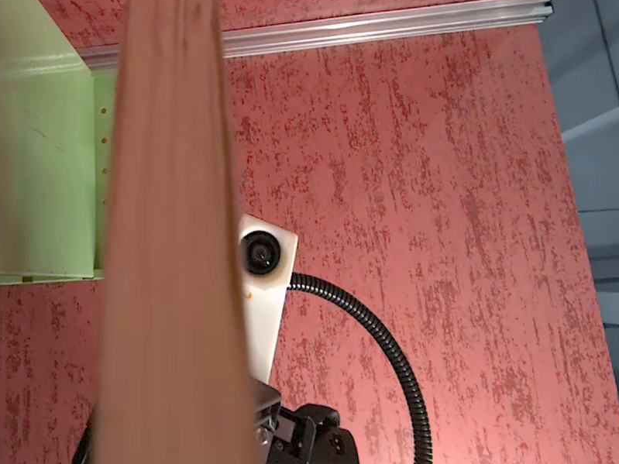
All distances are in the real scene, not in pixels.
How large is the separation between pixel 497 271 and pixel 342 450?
2.056 ft

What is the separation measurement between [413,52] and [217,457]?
0.93 m

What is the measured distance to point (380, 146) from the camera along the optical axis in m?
0.90

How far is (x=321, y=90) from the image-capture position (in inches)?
35.32

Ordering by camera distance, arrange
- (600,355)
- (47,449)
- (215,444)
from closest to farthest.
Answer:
1. (215,444)
2. (47,449)
3. (600,355)

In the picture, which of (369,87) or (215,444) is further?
(369,87)

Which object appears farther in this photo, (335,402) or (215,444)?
(335,402)

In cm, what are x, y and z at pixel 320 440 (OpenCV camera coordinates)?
(0.1, 10.8, 32.9)

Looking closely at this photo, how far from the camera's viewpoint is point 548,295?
0.91m

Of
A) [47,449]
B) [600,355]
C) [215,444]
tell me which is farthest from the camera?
[600,355]

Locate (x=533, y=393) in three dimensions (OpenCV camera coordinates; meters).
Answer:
(0.300, 0.205, 0.901)

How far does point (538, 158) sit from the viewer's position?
0.93 m

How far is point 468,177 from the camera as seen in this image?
0.92 m

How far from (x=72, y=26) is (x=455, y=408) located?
792mm

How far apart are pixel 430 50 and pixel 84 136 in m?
0.65

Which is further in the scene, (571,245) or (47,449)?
(571,245)

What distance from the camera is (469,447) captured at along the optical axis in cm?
88.6

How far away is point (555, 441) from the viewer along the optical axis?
0.90 m

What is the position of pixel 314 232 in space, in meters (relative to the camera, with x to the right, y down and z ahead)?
(-0.002, -0.004, 0.880)

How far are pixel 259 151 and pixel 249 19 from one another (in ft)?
0.67

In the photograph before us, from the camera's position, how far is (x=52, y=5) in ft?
2.18

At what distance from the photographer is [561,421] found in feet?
2.96

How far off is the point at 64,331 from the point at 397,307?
52.8cm
